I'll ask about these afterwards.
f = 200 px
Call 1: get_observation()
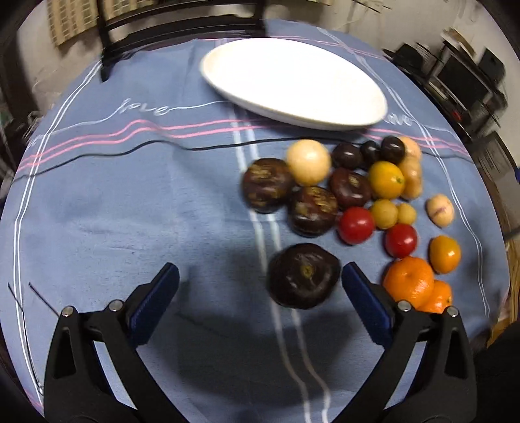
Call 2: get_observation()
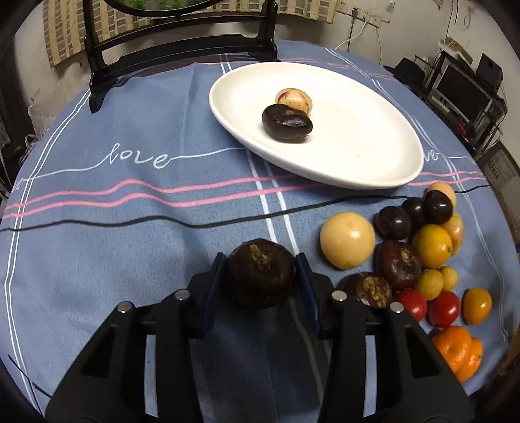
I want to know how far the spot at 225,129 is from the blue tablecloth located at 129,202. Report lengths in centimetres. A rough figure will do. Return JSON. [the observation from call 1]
{"result_cm": 12}
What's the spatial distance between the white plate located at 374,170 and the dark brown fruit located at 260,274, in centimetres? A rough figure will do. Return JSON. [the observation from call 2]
{"result_cm": 16}
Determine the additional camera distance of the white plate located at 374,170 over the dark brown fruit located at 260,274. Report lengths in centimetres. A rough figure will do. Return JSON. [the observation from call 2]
{"result_cm": 8}
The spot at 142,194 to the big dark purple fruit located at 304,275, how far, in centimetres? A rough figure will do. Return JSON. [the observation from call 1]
{"result_cm": 14}
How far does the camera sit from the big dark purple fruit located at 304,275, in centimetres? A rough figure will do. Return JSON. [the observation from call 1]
{"result_cm": 11}
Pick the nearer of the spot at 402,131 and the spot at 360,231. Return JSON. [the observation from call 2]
{"result": "spot at 360,231"}
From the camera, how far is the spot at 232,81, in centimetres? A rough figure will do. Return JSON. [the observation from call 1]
{"result_cm": 22}
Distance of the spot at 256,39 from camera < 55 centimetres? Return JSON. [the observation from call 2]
{"result": true}
